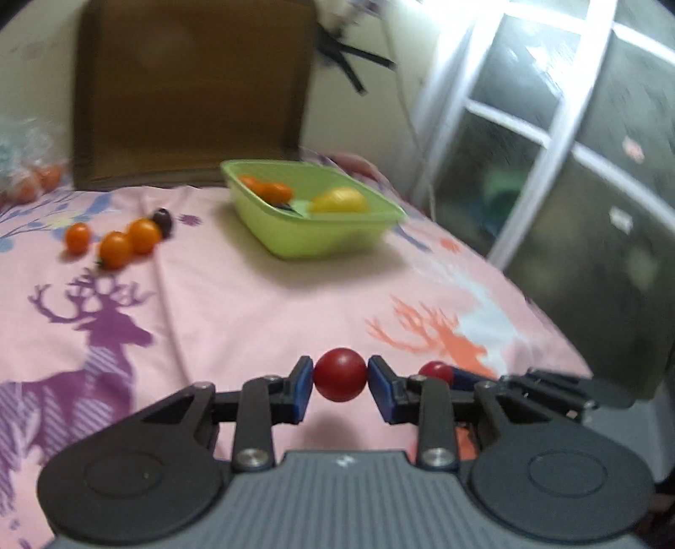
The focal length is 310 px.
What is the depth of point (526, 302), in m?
0.390
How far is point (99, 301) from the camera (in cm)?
17.4
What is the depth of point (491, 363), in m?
0.259
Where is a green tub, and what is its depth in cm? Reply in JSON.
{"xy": [320, 236], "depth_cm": 27.6}
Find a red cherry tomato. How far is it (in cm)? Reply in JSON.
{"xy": [341, 380], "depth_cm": 13.4}
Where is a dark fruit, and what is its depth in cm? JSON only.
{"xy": [162, 220], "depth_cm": 24.8}
